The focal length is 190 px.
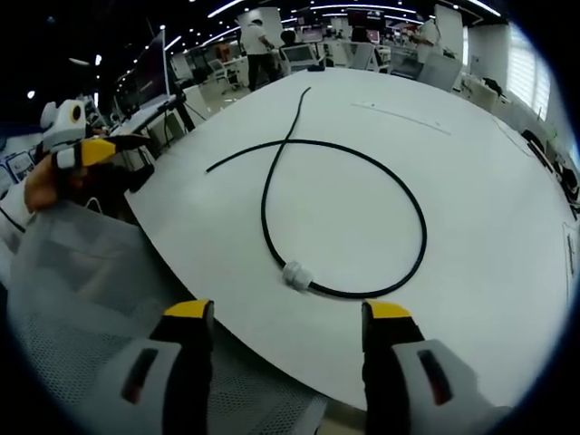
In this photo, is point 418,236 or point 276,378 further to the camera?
point 418,236

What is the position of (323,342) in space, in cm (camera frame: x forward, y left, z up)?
(15.9, -3.3, -12.3)

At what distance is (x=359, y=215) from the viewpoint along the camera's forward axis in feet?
0.789

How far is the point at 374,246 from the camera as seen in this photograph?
0.210 metres

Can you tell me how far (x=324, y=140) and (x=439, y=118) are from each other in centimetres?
40.4

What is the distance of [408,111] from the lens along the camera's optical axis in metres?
0.408

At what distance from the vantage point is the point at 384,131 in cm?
34.9

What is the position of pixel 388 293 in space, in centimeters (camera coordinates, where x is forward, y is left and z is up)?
(17.5, -10.7, -8.1)

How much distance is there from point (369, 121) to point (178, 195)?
1.498 feet

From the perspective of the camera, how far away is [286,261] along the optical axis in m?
0.221

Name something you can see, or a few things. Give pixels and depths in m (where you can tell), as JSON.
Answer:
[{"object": "black cable", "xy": [263, 213]}, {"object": "pale gland", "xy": [296, 275], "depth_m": 0.192}]

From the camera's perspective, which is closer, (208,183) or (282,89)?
(208,183)

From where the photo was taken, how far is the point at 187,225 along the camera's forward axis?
11.19 inches

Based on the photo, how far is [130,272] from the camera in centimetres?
19.8

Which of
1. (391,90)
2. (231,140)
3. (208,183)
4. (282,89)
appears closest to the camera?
(208,183)

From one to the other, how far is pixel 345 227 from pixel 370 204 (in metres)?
0.053

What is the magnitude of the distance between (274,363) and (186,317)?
135mm

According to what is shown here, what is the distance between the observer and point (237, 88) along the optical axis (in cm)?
361.7
